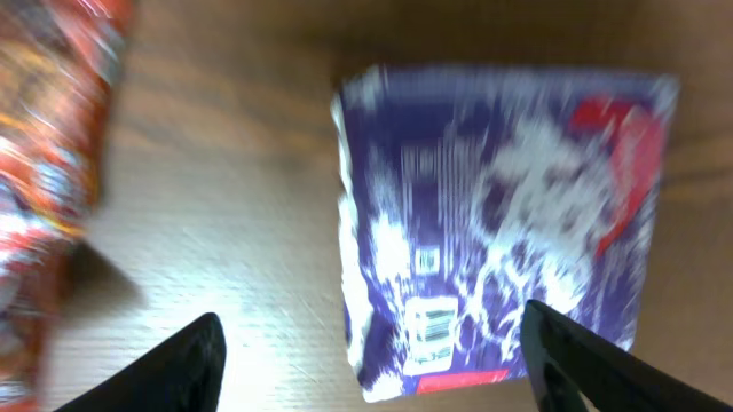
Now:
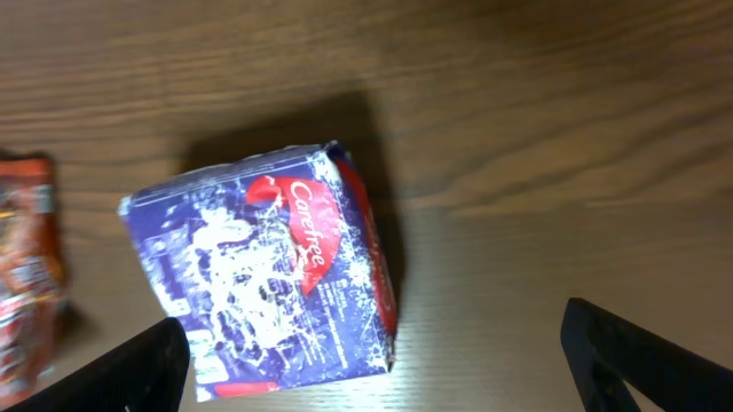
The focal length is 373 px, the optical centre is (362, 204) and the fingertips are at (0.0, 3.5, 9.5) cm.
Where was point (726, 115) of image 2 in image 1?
out of view
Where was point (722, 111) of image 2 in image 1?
out of view
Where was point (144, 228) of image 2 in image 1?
[406, 131]
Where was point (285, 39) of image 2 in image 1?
out of view
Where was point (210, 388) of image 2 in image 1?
[413, 381]
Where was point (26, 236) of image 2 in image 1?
[75, 111]
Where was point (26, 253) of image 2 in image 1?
[64, 141]
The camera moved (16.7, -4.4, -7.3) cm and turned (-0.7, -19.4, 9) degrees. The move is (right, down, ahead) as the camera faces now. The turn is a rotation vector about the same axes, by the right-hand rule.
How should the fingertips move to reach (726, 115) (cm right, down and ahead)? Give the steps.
Same point in image 1: out of view, so can't triangulate
Depth by eye ≈ 19.9 cm
Right of the camera ≈ 19.6 cm
Down from the camera ≈ -4.8 cm
From the fingertips = (right, down, depth) - fingertips = (19.6, -4.8, 19.9) - (0.0, 3.5, 9.5) = (19.6, -8.3, 10.4) cm
Between the fingers? no
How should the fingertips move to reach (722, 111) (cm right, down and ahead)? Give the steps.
Same point in image 1: out of view, so can't triangulate
Depth by eye ≈ 19.9 cm
Right of the camera ≈ 19.4 cm
Down from the camera ≈ -5.0 cm
From the fingertips = (right, down, depth) - fingertips = (19.4, -5.0, 19.9) - (0.0, 3.5, 9.5) = (19.4, -8.5, 10.4) cm
Between the fingers? no
